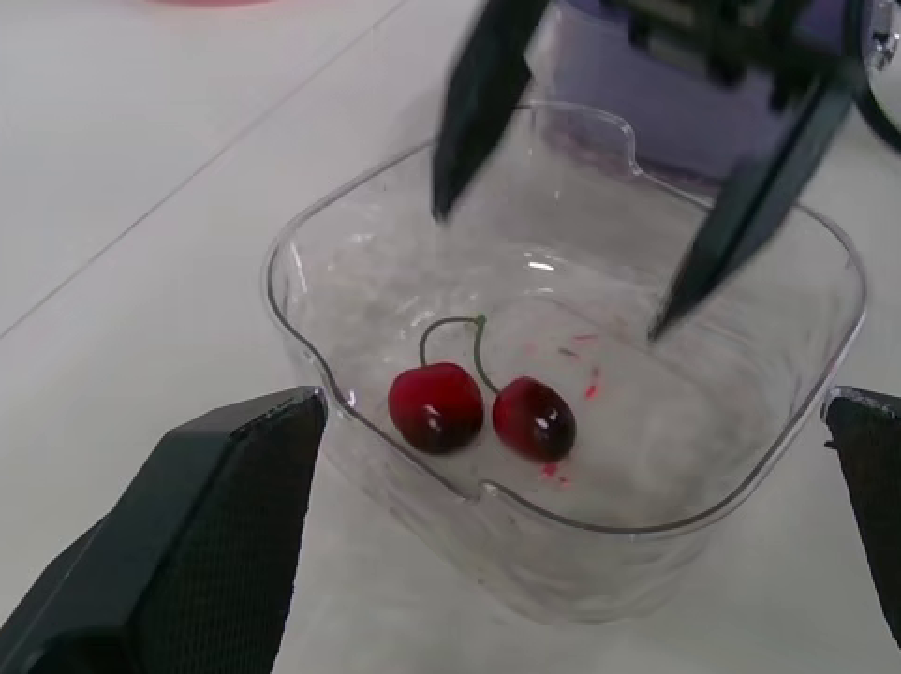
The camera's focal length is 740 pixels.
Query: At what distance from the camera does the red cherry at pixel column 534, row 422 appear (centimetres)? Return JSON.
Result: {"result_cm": 24.7}
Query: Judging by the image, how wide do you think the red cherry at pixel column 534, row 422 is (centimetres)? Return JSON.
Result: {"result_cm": 3.0}
